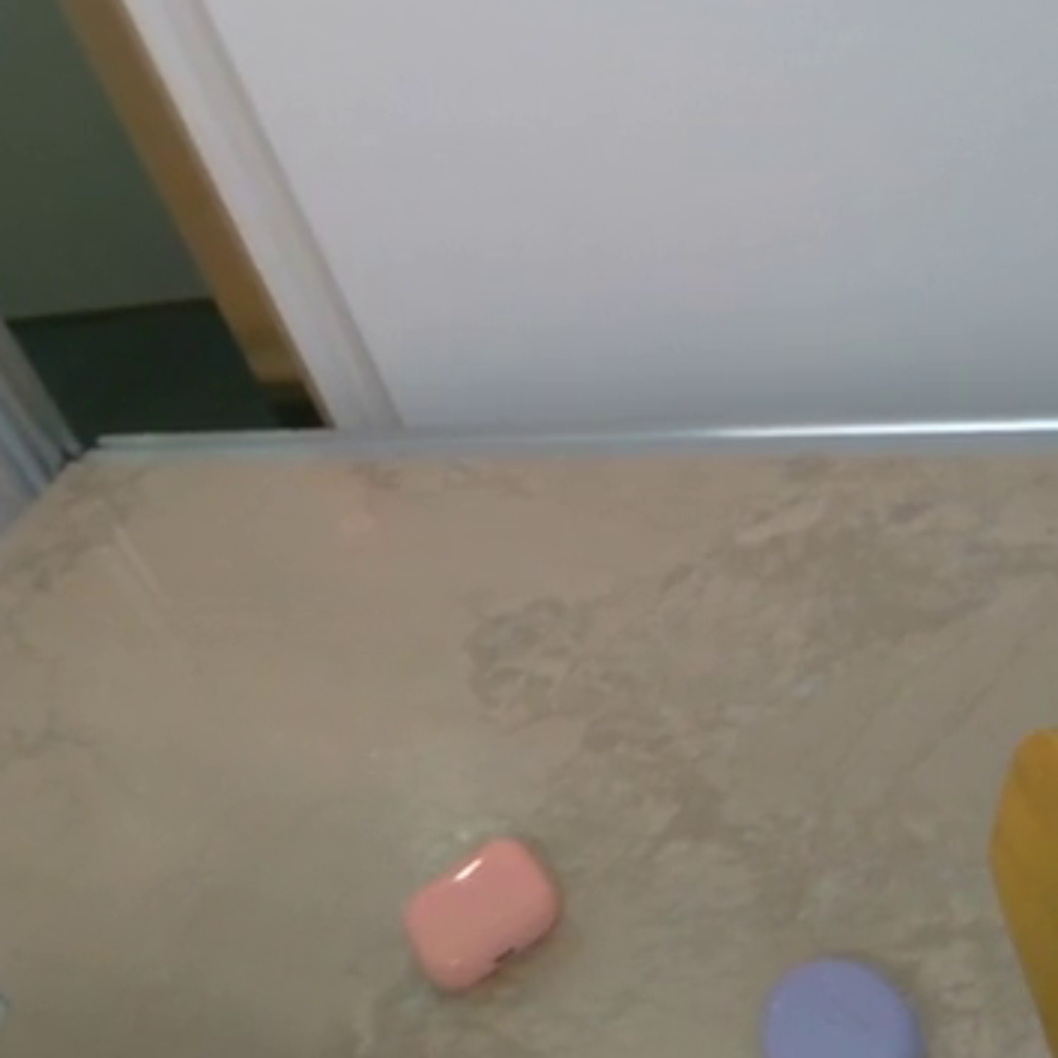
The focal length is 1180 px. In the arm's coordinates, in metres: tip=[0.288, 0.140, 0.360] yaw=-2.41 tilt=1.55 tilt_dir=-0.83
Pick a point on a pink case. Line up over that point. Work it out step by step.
Pink case: pixel (491, 904)
Spot straight below the gripper: below the image
Offset right in the image ≈ -0.091 m
Offset up in the image ≈ 0.239 m
Image right, in the arm's axes = (cos(yaw), sin(yaw)) = (cos(-2.41), sin(-2.41)) = (-0.744, -0.668)
Image up, in the arm's axes = (-sin(yaw), cos(yaw)) = (0.668, -0.744)
Move = offset right · image right + offset up · image up = -0.091 · (-0.744, -0.668) + 0.239 · (0.668, -0.744) = (0.227, -0.117) m
New position = tip + move = (0.288, 0.140) + (0.227, -0.117) = (0.515, 0.023) m
Length of the move = √(0.227² + (-0.117)²) = 0.255 m
Lined up before moving (within 0.02 m)? 0.255 ≥ 0.02, so no
